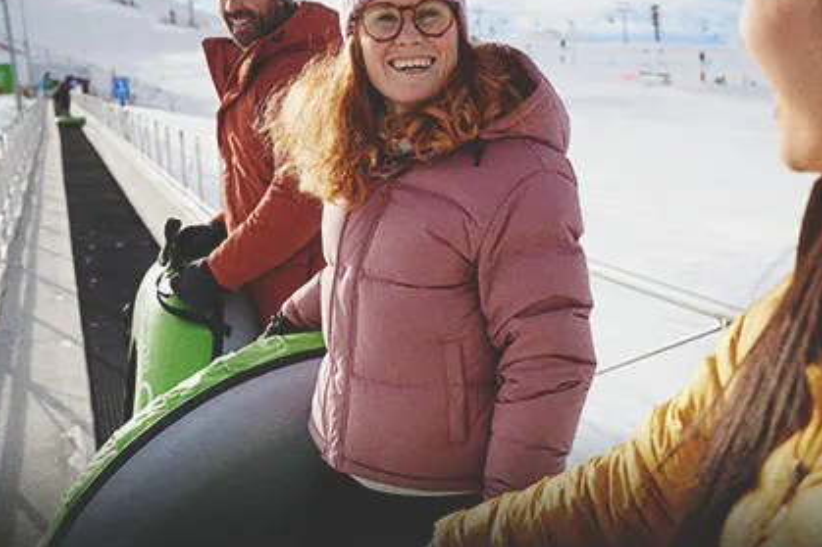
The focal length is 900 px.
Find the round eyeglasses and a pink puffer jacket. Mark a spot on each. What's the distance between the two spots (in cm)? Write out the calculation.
Round eyeglasses: at (418, 14), depth ≈ 142.9 cm
Pink puffer jacket: at (458, 312), depth ≈ 134.3 cm
Offset in the image plane ≈ 47.0 cm
Depth offset = 142.9 - 134.3 = 8.6 cm
Distance = sqrt(offset in the image plane^2 + depth offset^2) = sqrt(47.0^2 + 8.6^2) = 47.8 cm
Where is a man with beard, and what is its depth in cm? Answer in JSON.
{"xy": [250, 161], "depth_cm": 205.2}
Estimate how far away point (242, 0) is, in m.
2.161
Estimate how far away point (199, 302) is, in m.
2.047
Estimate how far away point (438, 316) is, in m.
1.337
